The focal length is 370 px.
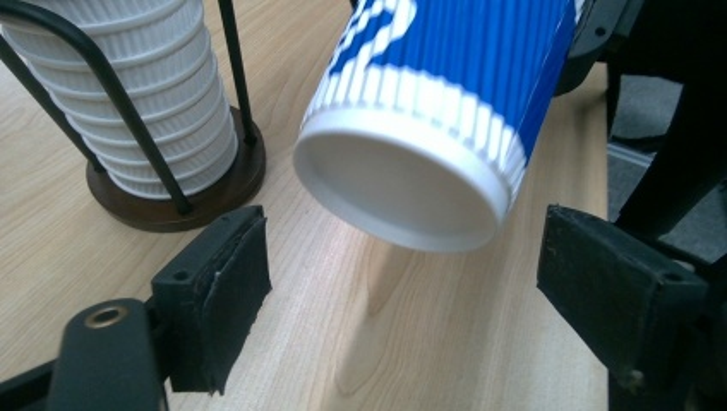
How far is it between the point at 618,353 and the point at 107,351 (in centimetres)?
8.8

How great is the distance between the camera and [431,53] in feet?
0.274

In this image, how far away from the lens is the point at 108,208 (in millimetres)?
215

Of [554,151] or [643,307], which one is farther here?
[554,151]

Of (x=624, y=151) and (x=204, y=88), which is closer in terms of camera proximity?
(x=204, y=88)

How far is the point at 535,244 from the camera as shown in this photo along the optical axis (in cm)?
23.9

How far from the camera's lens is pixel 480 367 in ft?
0.632

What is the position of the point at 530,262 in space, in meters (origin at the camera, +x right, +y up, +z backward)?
(0.103, -0.035, -0.230)

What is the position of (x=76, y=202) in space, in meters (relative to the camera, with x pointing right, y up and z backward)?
(-0.176, 0.002, -0.225)

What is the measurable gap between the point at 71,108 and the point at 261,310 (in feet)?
0.430

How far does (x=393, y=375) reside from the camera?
0.613ft

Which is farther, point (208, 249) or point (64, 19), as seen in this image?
point (64, 19)

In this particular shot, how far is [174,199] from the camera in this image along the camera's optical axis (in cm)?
20.4

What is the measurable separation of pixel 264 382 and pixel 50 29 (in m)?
0.165

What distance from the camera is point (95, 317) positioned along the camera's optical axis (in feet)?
0.192

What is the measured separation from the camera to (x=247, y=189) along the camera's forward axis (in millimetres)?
234

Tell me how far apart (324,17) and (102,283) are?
304 millimetres
